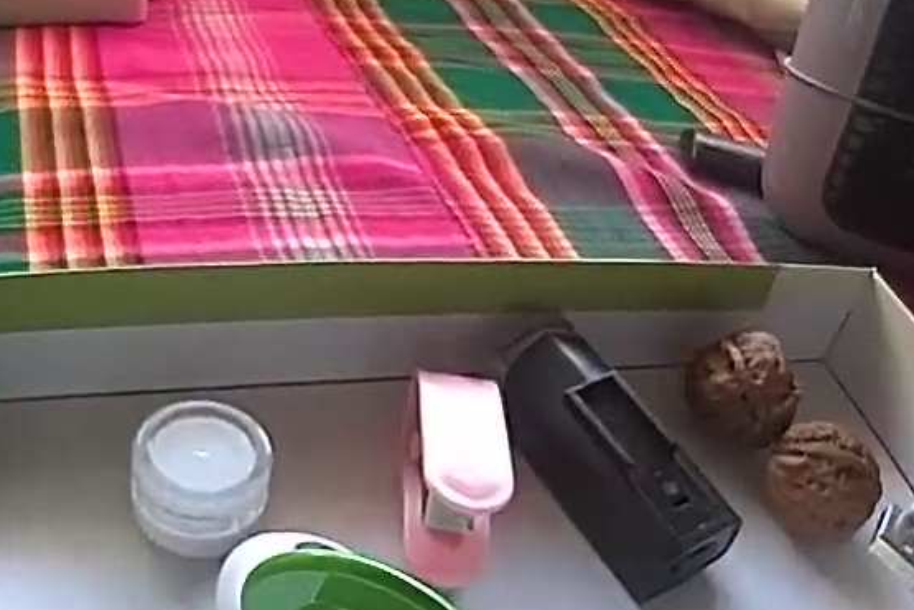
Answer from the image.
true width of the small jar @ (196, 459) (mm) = 26
